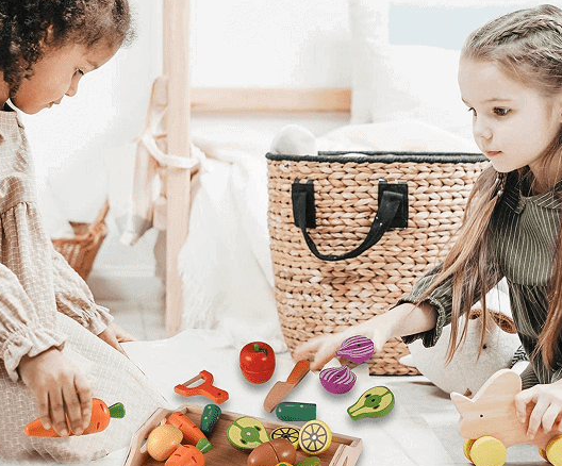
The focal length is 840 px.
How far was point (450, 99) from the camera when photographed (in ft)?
5.95

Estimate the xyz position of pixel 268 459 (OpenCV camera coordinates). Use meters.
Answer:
(-0.01, 0.23, 0.84)

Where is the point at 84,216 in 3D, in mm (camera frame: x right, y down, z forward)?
(-419, -35, 1789)

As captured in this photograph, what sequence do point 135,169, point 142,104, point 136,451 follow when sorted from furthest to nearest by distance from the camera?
point 142,104, point 135,169, point 136,451

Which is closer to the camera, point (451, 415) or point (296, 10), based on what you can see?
point (451, 415)

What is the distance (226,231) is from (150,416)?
2.12 feet

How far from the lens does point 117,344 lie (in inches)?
45.2

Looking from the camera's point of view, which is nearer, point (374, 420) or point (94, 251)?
point (374, 420)

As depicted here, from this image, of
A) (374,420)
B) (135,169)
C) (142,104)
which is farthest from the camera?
(142,104)

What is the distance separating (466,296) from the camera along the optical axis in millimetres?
1057

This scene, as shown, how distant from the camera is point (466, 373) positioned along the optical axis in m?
1.15

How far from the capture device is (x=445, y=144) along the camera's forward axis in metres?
1.49

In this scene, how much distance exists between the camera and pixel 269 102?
1.93m

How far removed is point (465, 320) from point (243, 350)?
0.34 metres

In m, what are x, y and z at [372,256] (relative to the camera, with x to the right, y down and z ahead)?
(0.14, 0.04, 1.31)

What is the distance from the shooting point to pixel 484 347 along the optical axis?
3.83ft

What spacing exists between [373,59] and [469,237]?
0.91m

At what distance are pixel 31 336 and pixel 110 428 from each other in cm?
21

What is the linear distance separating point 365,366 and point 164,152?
2.48ft

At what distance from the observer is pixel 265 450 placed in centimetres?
84

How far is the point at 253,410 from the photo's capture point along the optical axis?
1101 millimetres

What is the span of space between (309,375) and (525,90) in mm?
520

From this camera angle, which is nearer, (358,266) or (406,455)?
(406,455)
